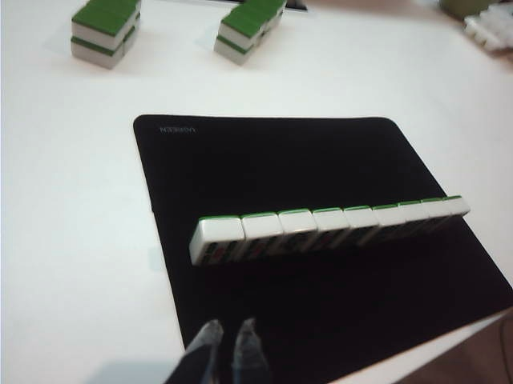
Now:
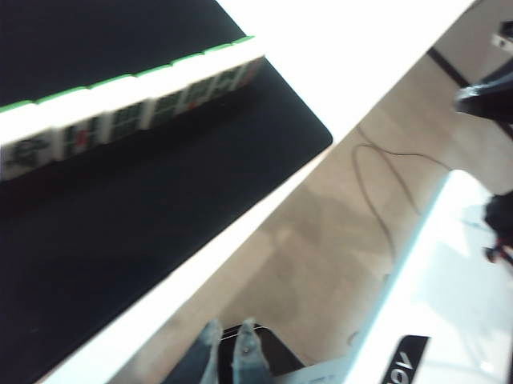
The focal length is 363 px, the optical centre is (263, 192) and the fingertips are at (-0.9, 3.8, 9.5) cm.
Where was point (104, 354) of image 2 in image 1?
out of view
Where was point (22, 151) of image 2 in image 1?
[293, 239]
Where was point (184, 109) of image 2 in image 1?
[391, 238]
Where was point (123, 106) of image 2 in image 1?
[362, 226]
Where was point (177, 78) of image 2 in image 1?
[398, 215]
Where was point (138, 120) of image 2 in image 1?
[360, 238]
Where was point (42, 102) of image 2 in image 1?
[315, 212]
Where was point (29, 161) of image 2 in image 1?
[290, 247]
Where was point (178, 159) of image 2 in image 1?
[379, 276]
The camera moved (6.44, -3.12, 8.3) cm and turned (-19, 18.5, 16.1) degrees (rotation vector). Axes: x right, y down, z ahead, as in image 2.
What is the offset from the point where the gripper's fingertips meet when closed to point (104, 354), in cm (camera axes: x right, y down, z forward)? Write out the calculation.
In image 1: out of view, so can't triangulate
Depth ≈ 21.6 cm
Right of the camera = (x − centre x) × depth ÷ focal length = (104 − 263) × 21.6 ÷ 363 = -9.5 cm
Down from the camera = (y − centre y) × depth ÷ focal length = (354 − 192) × 21.6 ÷ 363 = 9.6 cm
From the fingertips = (right, down, depth) − fingertips = (-9.5, 9.6, 21.6) − (-0.9, 3.8, 9.5) = (-8.6, 5.8, 12.1) cm
Is that point where the fingertips would close? no
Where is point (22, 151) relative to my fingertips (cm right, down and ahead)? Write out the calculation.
In image 1: (293, 239)
Lens distortion: small
Without the rotation = (293, 239) rotated by (19, -18.5, -16.1) degrees = (169, 124)
Parallax in x = 169 − 22 = 147 px
Pixels from centre = 169 − 263 = -94 px
Depth = (focal length × move right − pixels from centre × move ahead) ÷ parallax = (363 × 6.44 − (-94) × 8.3) ÷ 147 = (2337.72 − (-780.2)) ÷ 147 = 3117.92 ÷ 147 = 21.2 cm
Right of the camera = (x − centre x) × depth ÷ focal length = (22 − 263) × 21.2 ÷ 363 = -14.1 cm
Down from the camera = (y − centre y) × depth ÷ focal length = (151 − 192) × 21.2 ÷ 363 = -2.4 cm
From the fingertips = (right, down, depth) − fingertips = (-14.1, -2.4, 21.2) − (-0.9, 3.8, 9.5) = (-13.2, -6.2, 11.7) cm
Is that point where the fingertips would close? no
